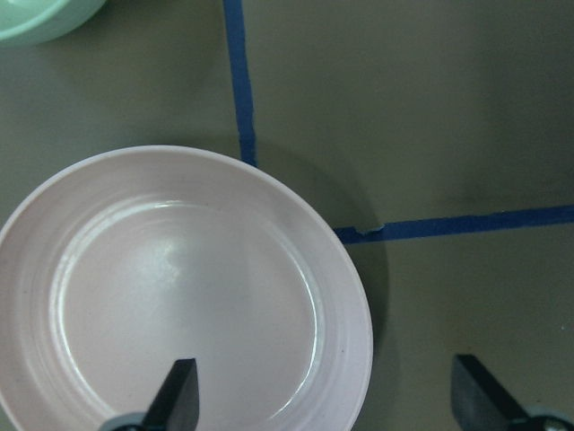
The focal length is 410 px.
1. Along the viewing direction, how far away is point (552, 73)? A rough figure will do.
22 centimetres
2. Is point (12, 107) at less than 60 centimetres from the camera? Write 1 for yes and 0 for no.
1
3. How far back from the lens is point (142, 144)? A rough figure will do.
23 centimetres
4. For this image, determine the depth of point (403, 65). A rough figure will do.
22 centimetres
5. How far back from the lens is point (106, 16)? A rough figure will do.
23 centimetres
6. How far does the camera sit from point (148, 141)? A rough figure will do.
23 centimetres
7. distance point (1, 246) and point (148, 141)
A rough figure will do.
9 centimetres
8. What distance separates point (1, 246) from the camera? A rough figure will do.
21 centimetres
